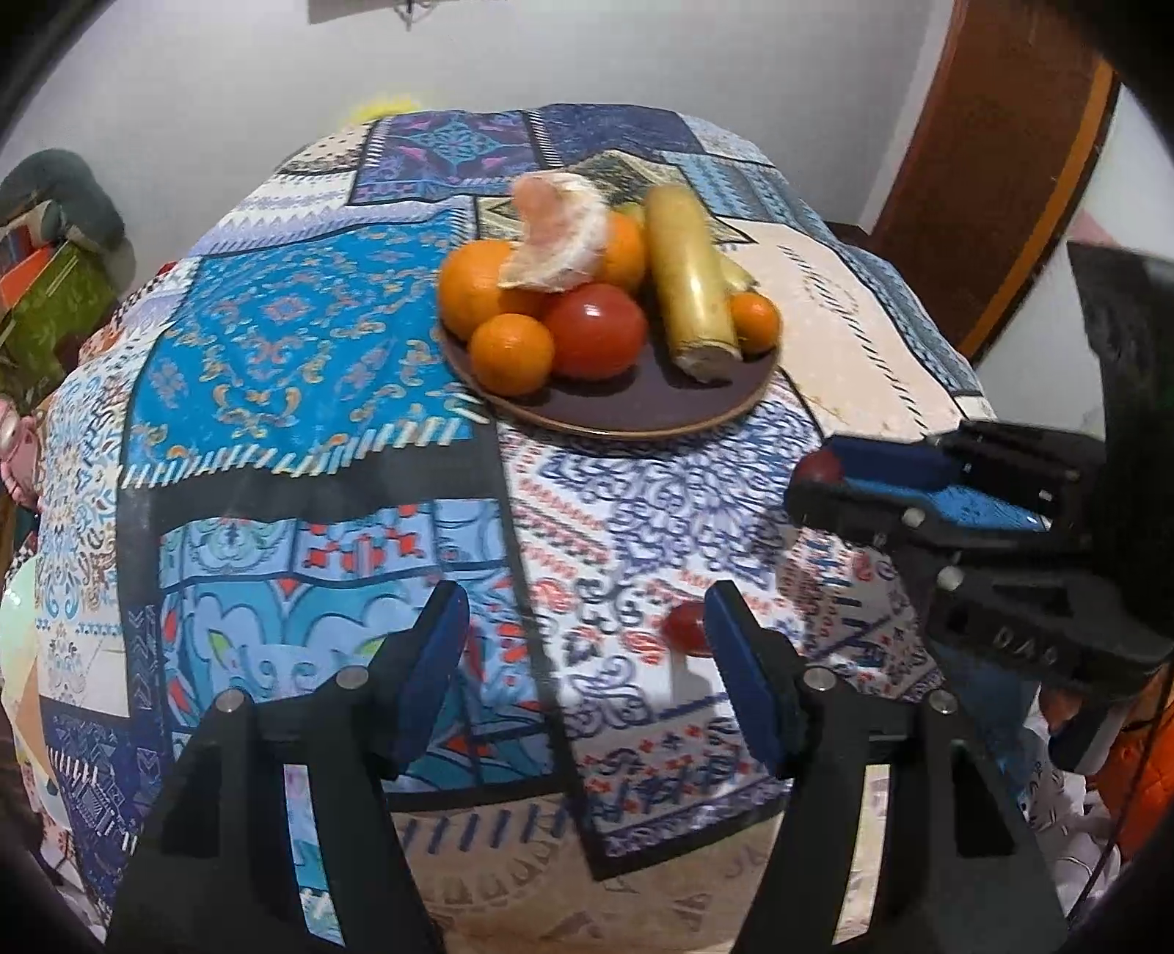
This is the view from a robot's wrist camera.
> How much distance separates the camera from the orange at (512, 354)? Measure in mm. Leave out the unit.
180
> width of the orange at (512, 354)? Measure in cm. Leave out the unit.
3.7
